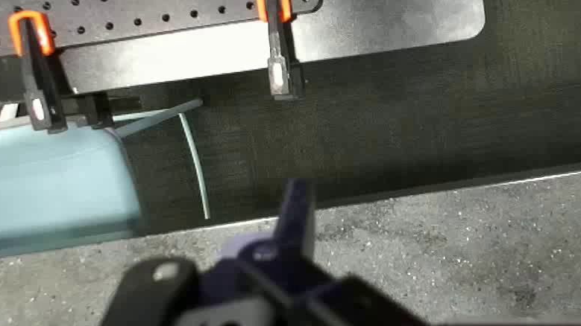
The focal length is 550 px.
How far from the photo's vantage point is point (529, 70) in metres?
1.31

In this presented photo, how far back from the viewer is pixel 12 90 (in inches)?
20.46

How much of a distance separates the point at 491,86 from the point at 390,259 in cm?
94.4

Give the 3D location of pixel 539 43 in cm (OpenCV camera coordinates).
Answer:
(62.2, -29.9, 129.5)

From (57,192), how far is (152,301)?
2.705 ft

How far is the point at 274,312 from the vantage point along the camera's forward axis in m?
0.11

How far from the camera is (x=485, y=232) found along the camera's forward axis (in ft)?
1.66

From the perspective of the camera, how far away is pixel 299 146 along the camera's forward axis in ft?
4.54

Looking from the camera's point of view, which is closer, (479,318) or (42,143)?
(479,318)

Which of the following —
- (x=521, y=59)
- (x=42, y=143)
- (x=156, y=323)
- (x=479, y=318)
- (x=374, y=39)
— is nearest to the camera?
(x=156, y=323)

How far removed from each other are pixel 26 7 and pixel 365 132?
961mm

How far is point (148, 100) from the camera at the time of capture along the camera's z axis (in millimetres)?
1397

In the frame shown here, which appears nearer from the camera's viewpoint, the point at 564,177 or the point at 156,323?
the point at 156,323

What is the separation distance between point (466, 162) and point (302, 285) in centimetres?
133.0

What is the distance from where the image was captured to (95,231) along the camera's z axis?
34.29 inches

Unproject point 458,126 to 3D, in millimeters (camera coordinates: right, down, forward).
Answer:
(425, -91, 1344)

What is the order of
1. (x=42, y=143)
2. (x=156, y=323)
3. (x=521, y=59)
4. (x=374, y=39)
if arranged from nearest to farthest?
(x=156, y=323), (x=374, y=39), (x=42, y=143), (x=521, y=59)

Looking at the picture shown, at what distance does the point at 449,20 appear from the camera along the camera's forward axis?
46.9cm

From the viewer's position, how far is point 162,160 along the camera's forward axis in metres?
1.42

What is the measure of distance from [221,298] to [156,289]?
0.01 meters

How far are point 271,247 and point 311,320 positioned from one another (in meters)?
0.03

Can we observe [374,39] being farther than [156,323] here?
Yes

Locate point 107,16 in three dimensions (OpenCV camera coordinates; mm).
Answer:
(-157, -129, 495)
